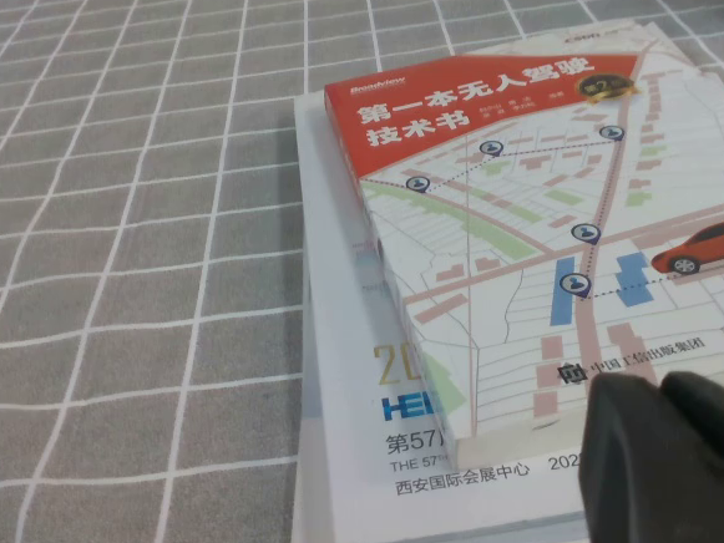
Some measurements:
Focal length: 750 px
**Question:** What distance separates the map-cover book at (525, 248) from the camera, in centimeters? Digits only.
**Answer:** 28.6

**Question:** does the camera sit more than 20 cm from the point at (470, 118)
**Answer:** yes

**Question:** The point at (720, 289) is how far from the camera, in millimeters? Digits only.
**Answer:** 257

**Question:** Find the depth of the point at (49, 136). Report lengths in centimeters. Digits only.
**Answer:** 48.2

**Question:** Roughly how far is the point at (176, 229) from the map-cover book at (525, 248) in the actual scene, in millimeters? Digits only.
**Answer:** 187

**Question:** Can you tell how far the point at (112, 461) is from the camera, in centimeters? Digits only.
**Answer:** 28.0

